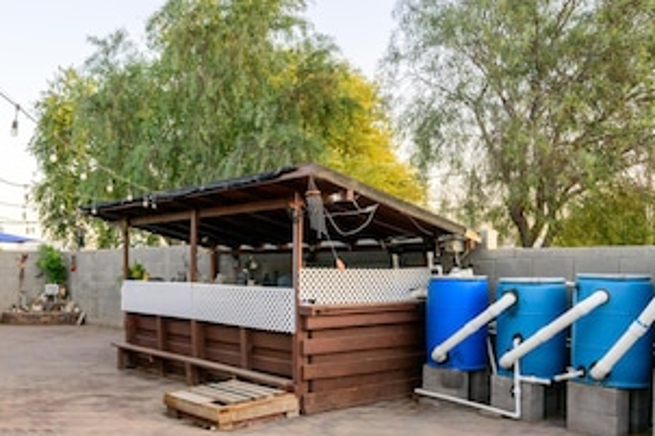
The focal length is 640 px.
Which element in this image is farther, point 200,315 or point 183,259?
point 183,259

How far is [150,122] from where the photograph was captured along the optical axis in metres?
14.1

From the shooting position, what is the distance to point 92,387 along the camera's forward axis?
7.17 meters

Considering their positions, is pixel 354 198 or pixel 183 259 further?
pixel 183 259

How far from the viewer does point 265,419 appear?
19.5ft

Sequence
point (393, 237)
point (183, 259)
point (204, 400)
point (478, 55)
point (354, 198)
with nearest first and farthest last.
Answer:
point (204, 400), point (354, 198), point (393, 237), point (183, 259), point (478, 55)

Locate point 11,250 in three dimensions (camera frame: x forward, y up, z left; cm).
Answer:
(1539, -80, 813)

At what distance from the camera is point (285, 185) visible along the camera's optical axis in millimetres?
6607

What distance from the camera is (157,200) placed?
25.9 ft

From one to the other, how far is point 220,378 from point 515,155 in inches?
368

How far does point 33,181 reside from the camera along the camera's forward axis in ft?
67.2

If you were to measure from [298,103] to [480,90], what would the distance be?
13.4ft

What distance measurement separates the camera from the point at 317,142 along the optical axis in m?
14.3

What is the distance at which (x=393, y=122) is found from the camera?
53.0 ft

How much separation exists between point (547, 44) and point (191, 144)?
7.74 m

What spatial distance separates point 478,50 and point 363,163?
10194 mm

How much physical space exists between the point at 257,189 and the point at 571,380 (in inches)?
137

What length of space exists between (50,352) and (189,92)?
6.59 meters

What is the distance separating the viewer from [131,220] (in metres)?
9.09

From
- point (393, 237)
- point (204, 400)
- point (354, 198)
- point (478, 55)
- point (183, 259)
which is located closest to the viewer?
point (204, 400)

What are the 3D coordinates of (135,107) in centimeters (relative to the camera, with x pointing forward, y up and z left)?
(1443, 252, 443)

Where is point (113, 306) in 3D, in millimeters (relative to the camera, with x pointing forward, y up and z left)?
(14633, -2121, 5145)

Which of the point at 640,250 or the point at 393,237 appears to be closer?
the point at 640,250
